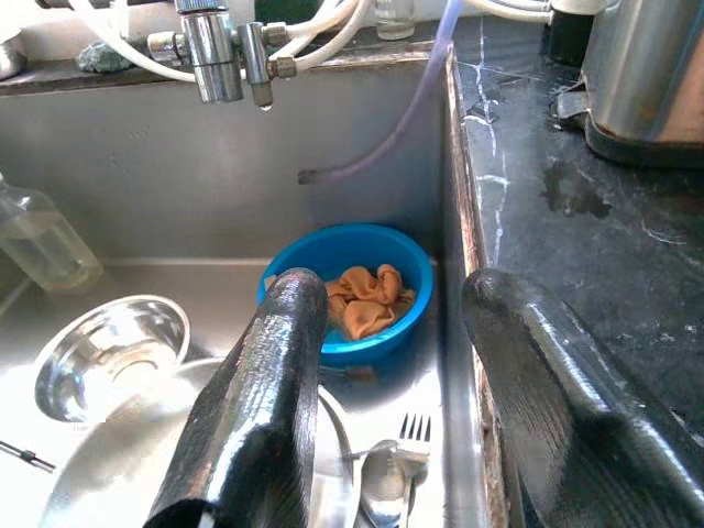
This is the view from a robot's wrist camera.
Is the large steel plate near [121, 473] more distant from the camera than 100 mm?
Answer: Yes.
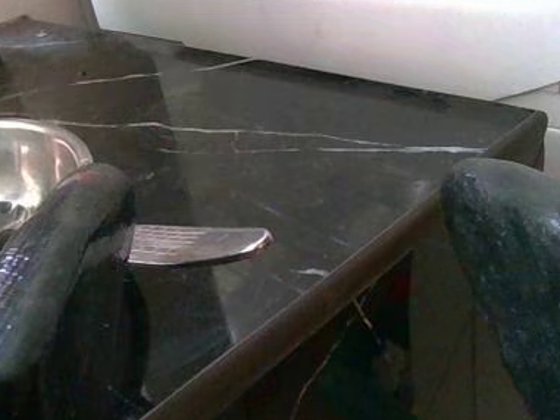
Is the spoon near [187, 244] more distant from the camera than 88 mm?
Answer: Yes.
